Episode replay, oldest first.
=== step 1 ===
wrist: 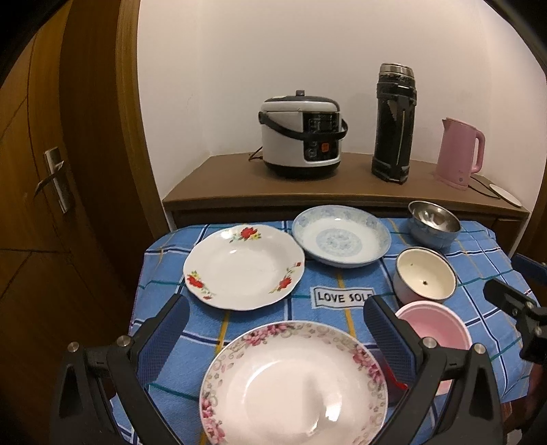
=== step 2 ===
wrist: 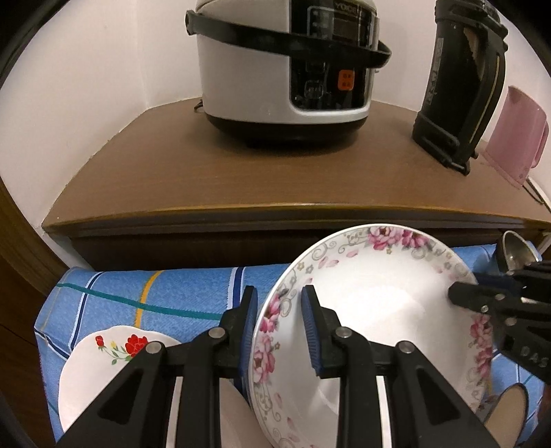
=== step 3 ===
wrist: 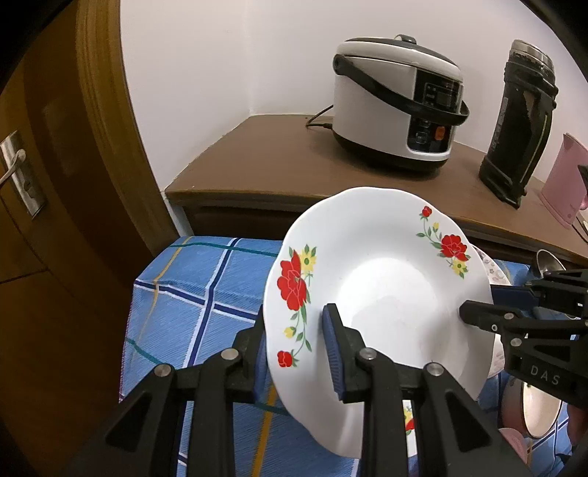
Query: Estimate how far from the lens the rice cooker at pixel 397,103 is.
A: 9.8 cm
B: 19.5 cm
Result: B
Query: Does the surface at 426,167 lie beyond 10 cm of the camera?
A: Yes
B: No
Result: A
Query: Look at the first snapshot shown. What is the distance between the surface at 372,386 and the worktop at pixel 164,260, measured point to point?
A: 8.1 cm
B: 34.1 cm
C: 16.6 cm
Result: B
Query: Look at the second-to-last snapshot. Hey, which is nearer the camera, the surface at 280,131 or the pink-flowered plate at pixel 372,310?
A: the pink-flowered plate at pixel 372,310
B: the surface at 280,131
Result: A
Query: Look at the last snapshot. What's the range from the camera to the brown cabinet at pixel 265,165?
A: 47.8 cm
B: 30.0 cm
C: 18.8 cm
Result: B
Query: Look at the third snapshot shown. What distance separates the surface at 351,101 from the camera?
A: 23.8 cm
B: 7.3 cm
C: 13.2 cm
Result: A
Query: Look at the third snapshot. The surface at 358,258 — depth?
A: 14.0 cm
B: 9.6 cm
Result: A
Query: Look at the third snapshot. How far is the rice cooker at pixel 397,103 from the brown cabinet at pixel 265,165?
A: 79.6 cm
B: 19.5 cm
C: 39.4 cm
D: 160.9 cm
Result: B
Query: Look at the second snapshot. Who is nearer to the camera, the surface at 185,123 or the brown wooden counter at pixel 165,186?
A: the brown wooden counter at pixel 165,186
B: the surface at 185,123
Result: A
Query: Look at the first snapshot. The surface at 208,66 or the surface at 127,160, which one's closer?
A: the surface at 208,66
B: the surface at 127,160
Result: B
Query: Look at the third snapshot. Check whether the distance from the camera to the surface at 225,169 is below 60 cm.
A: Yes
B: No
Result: A
